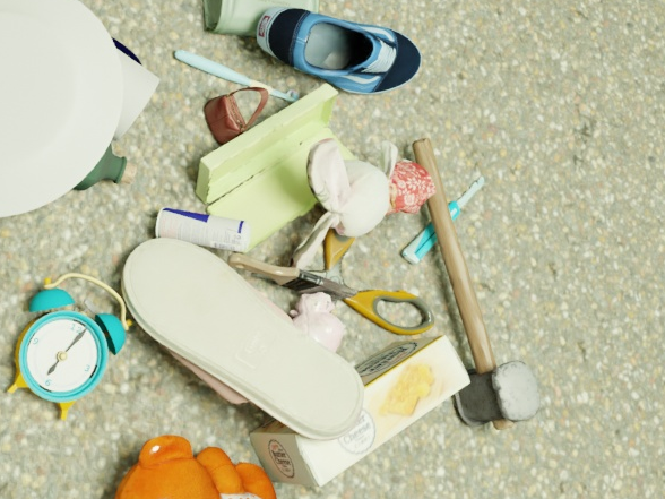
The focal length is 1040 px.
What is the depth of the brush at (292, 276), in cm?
108.1
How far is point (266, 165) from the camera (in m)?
1.10
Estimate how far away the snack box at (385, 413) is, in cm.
105.9
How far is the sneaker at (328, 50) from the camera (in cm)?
115.4
